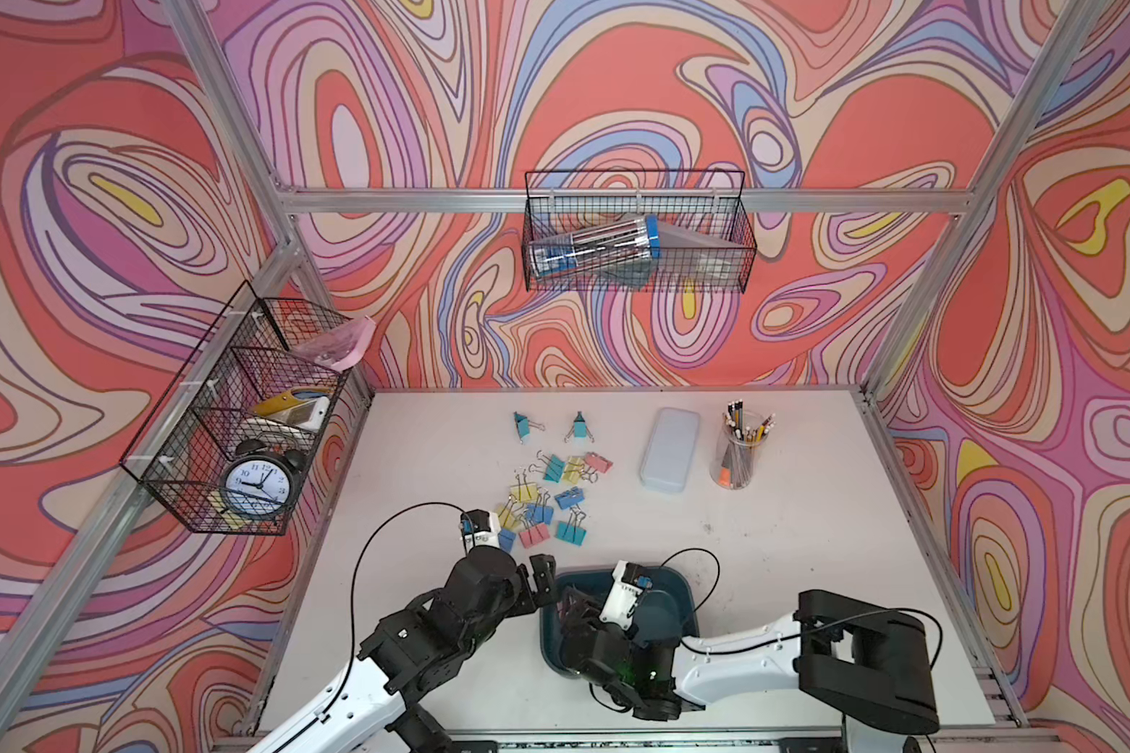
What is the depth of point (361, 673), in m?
0.51
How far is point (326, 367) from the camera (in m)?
0.79
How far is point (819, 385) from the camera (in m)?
1.27
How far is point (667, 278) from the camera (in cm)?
107.0
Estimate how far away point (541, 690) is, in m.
0.82
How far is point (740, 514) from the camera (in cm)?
103.2
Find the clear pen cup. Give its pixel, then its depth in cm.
(741, 435), 93.3 cm
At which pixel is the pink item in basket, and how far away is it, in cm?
(339, 347), 78.6 cm
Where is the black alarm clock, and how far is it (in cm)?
(258, 485), 68.6 cm
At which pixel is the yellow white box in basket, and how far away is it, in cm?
(308, 410), 75.2 cm
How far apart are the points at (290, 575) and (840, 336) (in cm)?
121.7
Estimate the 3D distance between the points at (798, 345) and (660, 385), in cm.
31.9
